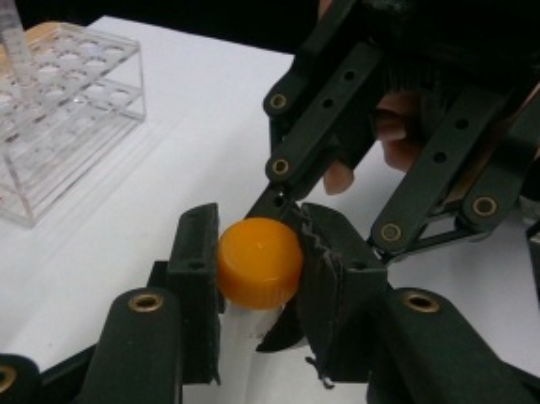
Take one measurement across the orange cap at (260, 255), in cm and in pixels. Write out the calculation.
Real size: about 2.0 cm
Edge pixels: (260, 218), (260, 309)
Size in the image = 309 - 218 = 91 px
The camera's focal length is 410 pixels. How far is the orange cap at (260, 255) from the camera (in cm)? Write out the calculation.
Depth = focal length * real size / size in the image = 410 * 2.0 / 91 = 9.0 cm
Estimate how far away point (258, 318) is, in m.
0.09
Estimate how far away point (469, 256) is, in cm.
27.9
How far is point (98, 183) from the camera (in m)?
0.32
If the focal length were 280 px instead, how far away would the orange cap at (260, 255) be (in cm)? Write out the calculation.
Depth = focal length * real size / size in the image = 280 * 2.0 / 91 = 6.2 cm
